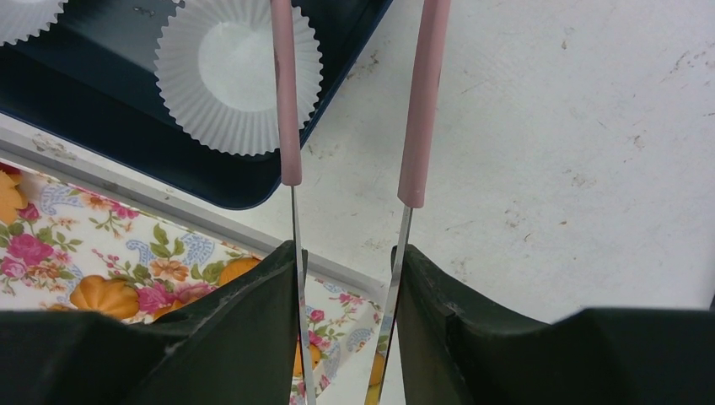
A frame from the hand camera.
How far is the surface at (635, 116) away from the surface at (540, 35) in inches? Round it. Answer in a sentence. The 3D distance between the surface at (635, 116) and the surface at (540, 35) comes to 4 inches.
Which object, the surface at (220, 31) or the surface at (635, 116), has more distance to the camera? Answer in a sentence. Between the surface at (220, 31) and the surface at (635, 116), the one lying at greater depth is the surface at (635, 116).
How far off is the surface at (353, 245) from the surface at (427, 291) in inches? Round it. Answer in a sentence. The straight-line distance between the surface at (427, 291) and the surface at (353, 245) is 7 inches.
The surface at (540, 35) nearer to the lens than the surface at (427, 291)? Nope
